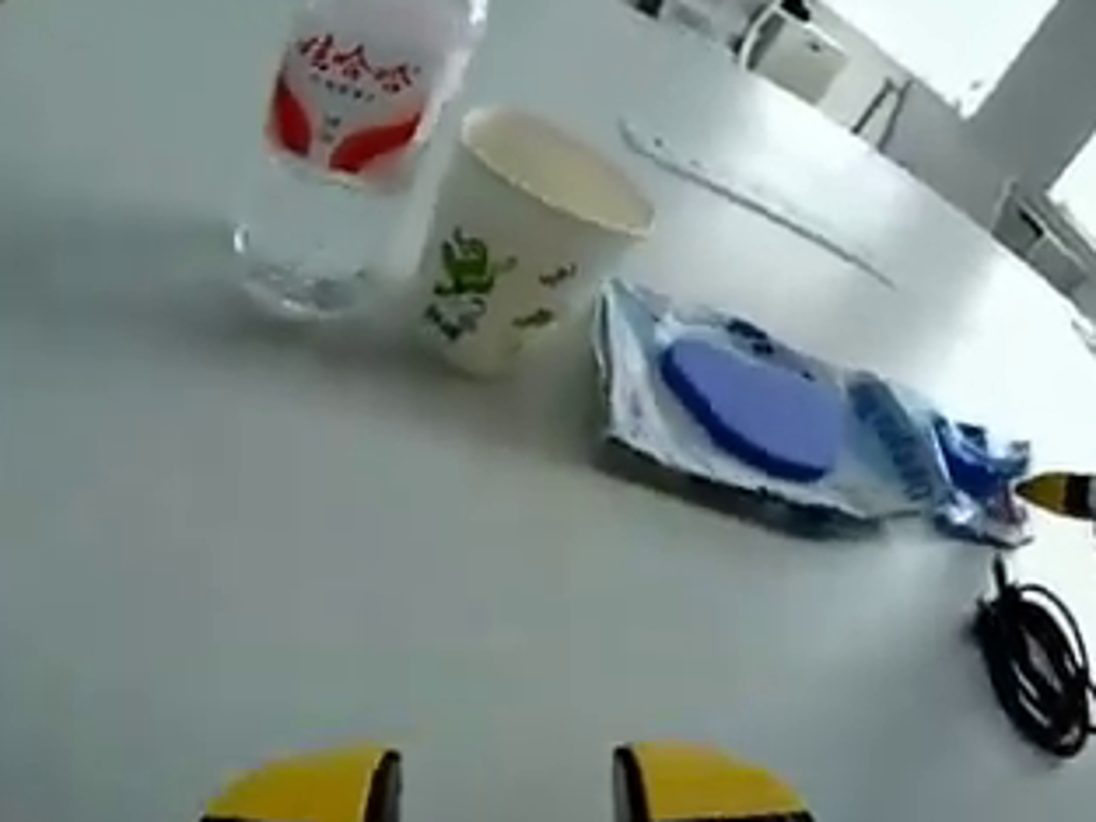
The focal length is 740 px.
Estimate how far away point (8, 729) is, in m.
0.13
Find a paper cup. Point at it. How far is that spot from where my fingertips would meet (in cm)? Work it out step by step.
Where the fingertips would meet: pixel (493, 714), depth ~ 12.4 cm
Paper cup: pixel (537, 215), depth ~ 21.9 cm
Ahead = object depth - fingertip depth = 21.9 - 12.4 = 9.5 cm
Right of the fingertips ~ 1.1 cm
Down from the fingertips ~ -11.5 cm
Distance = sqrt(ahead**2 + right**2 + down**2) = sqrt(9.5**2 + 1.1**2 + (-11.5)**2) = 15.0 cm
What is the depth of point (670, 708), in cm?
21.4
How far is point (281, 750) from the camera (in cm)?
15.9
